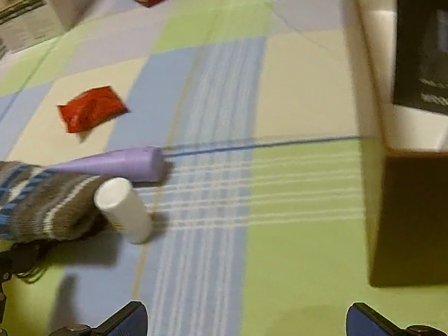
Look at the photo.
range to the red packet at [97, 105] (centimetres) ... 35.7
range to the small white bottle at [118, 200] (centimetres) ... 24.2
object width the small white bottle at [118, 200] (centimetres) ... 2.6
